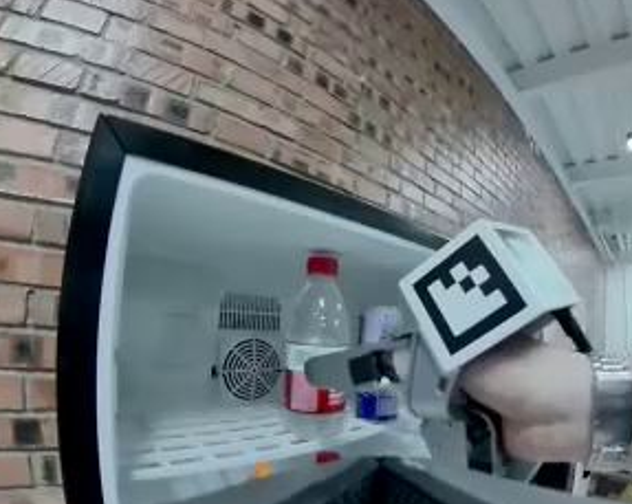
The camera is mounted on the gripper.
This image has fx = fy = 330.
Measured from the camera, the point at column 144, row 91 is 55.2 cm away.
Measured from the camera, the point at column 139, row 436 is 25.7 cm away.
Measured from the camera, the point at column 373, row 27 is 96.7 cm away.
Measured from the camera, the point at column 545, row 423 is 13.8 cm away.
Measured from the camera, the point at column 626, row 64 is 136.0 cm away.
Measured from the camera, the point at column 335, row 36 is 85.9 cm away.
